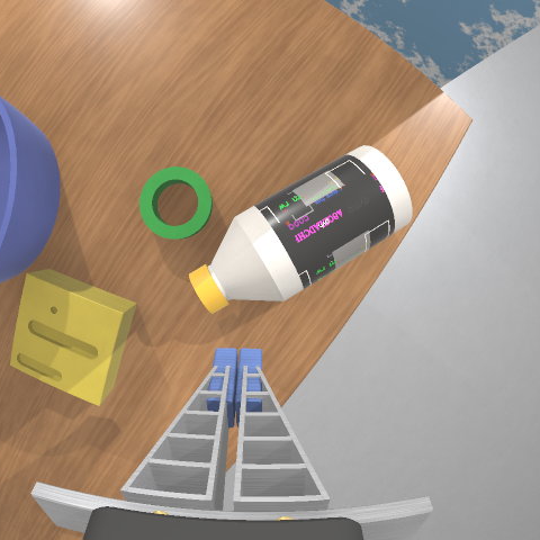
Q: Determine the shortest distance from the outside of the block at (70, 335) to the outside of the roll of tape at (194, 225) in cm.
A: 5.5 centimetres.
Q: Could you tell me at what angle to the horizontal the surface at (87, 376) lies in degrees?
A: 0°.
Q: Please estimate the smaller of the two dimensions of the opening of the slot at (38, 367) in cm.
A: 0.9 centimetres.
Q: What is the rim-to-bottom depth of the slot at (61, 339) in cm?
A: 0.5 centimetres.
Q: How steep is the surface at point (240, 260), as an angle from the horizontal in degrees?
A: 37°.
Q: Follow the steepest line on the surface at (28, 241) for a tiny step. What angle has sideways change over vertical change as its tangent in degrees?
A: 5°.
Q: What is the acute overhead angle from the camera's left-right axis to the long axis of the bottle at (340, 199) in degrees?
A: 30°.
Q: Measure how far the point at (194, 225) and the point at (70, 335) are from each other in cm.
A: 11.5 centimetres.
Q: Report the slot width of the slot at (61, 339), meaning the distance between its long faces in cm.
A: 1.1 centimetres.
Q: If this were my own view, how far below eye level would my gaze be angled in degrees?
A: 82°.
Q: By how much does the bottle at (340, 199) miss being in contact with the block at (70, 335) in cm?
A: 5.0 centimetres.
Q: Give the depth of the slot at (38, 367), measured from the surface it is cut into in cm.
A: 0.4 centimetres.
